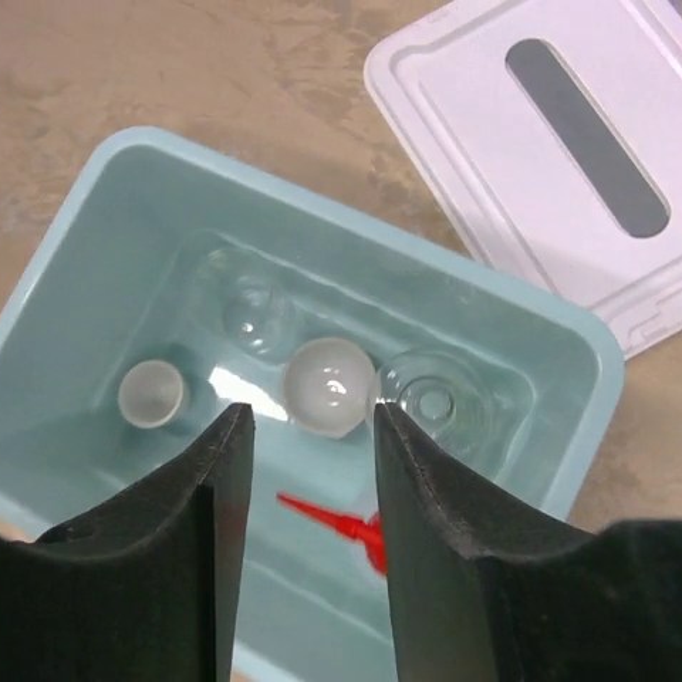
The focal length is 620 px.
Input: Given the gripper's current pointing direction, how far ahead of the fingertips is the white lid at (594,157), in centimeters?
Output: 28.7 centimeters
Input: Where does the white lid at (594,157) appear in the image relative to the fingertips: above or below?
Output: Above
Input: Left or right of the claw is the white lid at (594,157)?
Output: Right
